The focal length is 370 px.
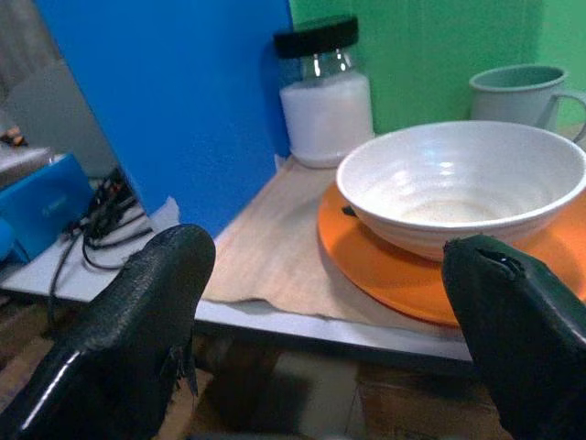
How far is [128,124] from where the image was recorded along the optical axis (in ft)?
0.913

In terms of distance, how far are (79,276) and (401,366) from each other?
325 mm

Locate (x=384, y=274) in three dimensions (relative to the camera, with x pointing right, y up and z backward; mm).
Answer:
(61, -39, -262)

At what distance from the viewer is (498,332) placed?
7.4cm

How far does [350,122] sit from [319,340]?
276 mm

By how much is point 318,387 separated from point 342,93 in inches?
29.75

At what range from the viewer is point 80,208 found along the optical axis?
482mm

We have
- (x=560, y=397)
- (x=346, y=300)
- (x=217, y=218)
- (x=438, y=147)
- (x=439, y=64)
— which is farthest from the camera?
(x=439, y=64)

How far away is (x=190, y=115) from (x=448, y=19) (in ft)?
1.011

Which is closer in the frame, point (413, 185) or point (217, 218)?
point (413, 185)

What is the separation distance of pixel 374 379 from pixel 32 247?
0.426 meters

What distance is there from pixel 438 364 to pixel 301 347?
8.9 centimetres

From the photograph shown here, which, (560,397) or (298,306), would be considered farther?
(298,306)

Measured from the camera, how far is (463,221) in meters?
0.288

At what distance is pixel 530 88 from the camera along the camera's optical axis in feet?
1.094

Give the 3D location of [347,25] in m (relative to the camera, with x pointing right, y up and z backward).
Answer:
(0.053, 0.204, -0.391)

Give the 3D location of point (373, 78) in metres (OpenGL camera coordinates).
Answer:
(0.099, 0.182, -0.481)

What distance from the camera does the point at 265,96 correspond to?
17.27 inches

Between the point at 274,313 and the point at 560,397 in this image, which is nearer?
the point at 560,397

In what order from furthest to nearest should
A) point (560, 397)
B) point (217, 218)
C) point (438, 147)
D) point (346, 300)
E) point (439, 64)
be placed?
1. point (439, 64)
2. point (217, 218)
3. point (438, 147)
4. point (346, 300)
5. point (560, 397)

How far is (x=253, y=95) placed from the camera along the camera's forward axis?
0.416 metres

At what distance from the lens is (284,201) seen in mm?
407

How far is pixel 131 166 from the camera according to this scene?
0.284 metres
